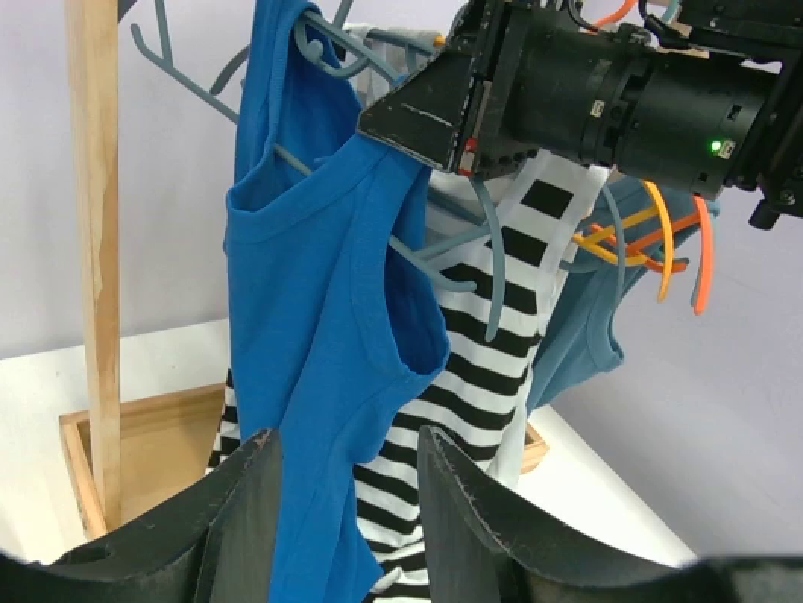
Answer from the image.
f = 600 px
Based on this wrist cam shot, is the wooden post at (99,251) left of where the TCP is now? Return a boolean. True
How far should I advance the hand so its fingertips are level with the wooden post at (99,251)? Still 215 mm.
